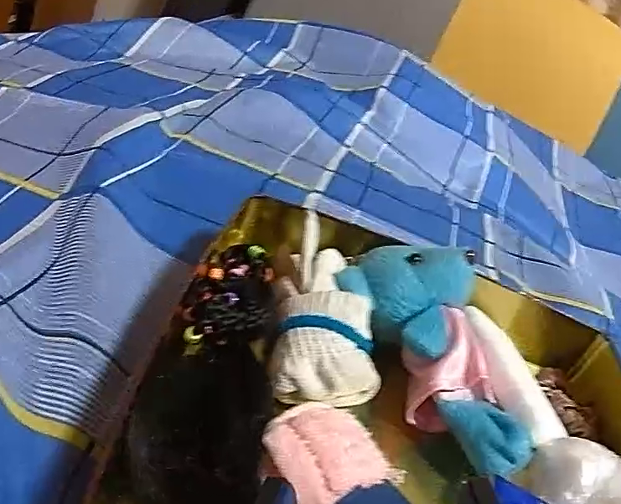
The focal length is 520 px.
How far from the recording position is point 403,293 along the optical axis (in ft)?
0.891

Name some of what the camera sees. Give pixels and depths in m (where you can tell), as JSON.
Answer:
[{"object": "pink dress", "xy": [458, 367], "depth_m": 0.246}, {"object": "headboard", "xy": [530, 38], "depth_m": 0.921}, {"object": "clear plastic roll", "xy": [567, 448]}]

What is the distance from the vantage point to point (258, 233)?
327 mm

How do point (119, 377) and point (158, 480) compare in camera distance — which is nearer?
point (158, 480)

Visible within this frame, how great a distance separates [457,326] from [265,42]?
0.647 metres

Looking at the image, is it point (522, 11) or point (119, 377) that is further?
point (522, 11)

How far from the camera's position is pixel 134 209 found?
34.0 centimetres

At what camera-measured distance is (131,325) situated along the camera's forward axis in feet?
0.857

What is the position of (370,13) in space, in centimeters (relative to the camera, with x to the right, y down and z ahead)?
(10.2, -48.0, 94.7)

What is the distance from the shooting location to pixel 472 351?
254 mm

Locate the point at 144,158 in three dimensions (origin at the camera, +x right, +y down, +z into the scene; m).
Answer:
(-0.134, -0.079, 0.399)

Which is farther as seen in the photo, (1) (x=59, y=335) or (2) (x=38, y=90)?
(2) (x=38, y=90)

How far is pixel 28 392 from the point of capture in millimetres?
207

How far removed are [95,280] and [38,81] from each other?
1.116 feet

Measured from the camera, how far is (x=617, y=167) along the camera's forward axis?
974 millimetres

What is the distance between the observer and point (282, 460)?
18.7 centimetres

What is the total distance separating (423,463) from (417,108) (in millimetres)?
544

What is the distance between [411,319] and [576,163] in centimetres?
82.8
